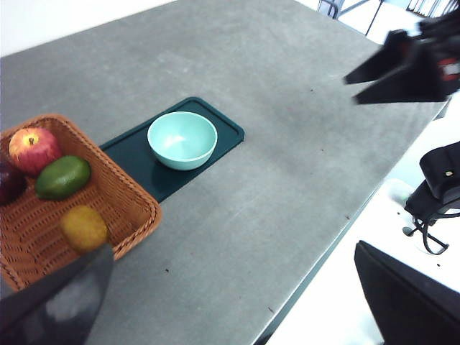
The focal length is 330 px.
> How far must the arm move sideways so the gripper is aligned with the wicker basket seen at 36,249?
11.1 inches to the left
> Is the green fruit seen at 67,174 positioned to the left or right of the gripper in this frame?
left
> how far ahead along the gripper direction is the green fruit seen at 67,174
around 13.9 inches
